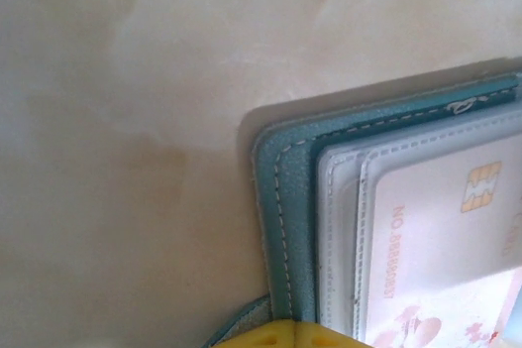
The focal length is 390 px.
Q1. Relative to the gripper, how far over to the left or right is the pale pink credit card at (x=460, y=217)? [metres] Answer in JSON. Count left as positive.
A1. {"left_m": -0.036}

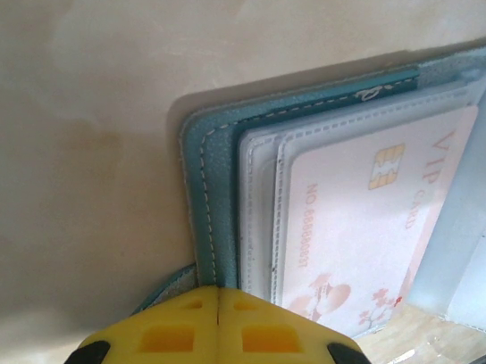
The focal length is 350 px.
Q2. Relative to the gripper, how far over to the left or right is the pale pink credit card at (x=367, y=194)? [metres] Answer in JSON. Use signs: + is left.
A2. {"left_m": -0.038}

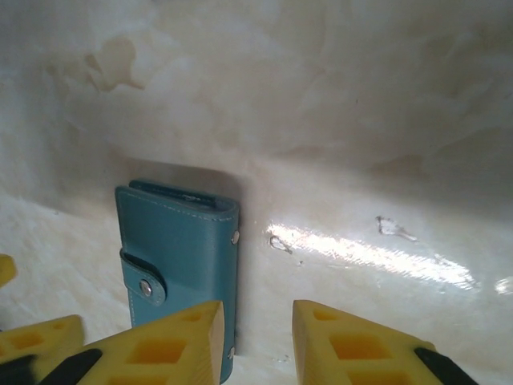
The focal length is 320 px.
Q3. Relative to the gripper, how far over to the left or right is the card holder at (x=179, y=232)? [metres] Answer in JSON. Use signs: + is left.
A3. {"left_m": 0.038}

